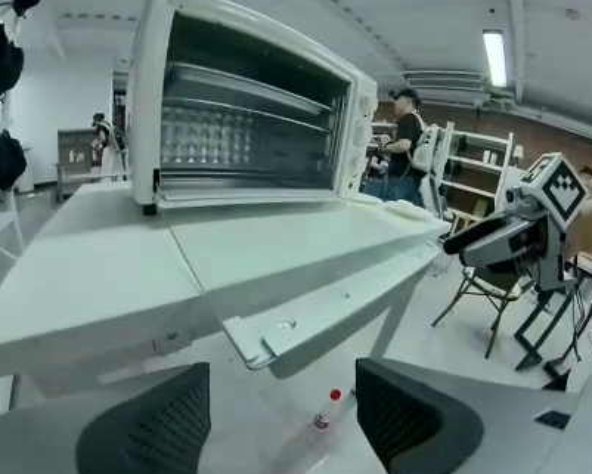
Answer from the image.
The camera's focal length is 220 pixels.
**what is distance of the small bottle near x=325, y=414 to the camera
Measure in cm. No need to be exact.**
The distance from the camera to the small bottle near x=325, y=414 is 60 cm.

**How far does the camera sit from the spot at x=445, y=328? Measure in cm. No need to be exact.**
The spot at x=445, y=328 appears at a camera distance of 137 cm.

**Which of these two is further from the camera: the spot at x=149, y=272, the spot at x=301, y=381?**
Looking at the spot at x=149, y=272 and the spot at x=301, y=381, the one further back is the spot at x=301, y=381.

